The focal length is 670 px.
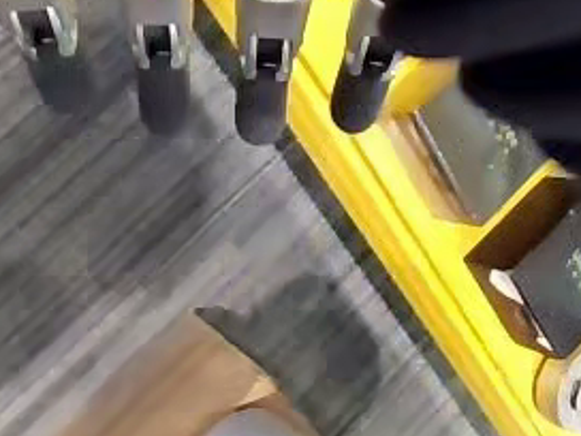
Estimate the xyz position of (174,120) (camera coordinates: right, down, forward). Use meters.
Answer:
(-0.032, -0.026, 0.183)

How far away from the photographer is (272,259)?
0.657 meters

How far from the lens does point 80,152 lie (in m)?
0.573

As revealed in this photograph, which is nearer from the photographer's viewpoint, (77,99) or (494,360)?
(77,99)

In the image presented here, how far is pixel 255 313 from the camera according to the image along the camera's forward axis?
2.146ft

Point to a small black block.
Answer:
(564, 263)

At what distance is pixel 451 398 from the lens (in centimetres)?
78.4

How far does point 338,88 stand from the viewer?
6.97 inches

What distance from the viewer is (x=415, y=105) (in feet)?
1.390

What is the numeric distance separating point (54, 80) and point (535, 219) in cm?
40.5

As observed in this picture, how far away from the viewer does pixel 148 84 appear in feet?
0.527

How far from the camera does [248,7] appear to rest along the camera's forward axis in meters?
0.136

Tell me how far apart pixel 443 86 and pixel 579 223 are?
0.143m

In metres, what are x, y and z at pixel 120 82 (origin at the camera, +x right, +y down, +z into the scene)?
(-0.148, -0.117, 0.580)

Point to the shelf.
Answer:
(438, 263)

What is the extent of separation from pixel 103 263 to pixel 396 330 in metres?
0.330

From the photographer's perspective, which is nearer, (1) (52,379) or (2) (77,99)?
(2) (77,99)

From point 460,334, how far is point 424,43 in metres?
0.444

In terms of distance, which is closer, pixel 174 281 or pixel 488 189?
pixel 488 189
